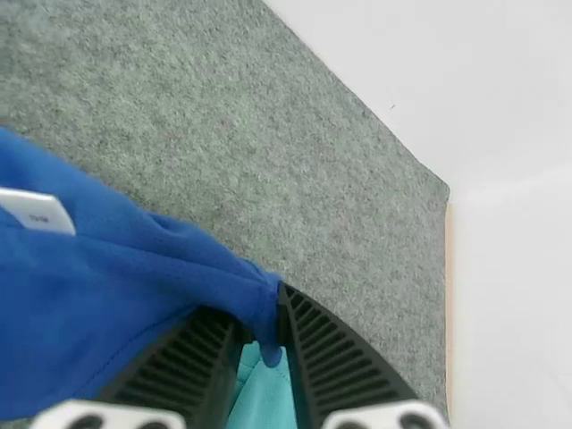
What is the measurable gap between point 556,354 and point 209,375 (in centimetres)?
41.5

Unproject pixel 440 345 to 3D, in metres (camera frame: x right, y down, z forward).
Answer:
(0.155, 0.138, 0.428)

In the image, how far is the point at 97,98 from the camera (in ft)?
0.76

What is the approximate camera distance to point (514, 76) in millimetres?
386

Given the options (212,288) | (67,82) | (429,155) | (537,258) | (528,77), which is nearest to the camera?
(212,288)

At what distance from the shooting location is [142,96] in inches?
9.97

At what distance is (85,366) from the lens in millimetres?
126

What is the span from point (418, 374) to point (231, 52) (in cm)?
33.5

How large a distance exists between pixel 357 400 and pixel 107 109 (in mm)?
219

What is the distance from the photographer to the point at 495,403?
408mm

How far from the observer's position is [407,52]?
15.34 inches

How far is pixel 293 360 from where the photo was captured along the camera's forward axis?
0.10 m

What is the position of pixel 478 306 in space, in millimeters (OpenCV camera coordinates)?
(210, 103, 461)

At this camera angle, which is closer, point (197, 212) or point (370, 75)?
point (197, 212)

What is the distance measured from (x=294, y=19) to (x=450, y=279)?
0.33m

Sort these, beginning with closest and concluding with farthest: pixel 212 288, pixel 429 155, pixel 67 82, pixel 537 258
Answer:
pixel 212 288
pixel 67 82
pixel 537 258
pixel 429 155

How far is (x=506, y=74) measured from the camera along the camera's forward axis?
0.39 m

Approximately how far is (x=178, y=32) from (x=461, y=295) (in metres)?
0.40

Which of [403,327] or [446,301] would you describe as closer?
[403,327]

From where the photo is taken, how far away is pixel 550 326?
40.2 cm

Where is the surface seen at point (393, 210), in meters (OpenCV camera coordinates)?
(0.106, -0.005, 0.427)

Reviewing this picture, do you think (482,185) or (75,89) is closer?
(75,89)

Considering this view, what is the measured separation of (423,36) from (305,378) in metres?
0.37
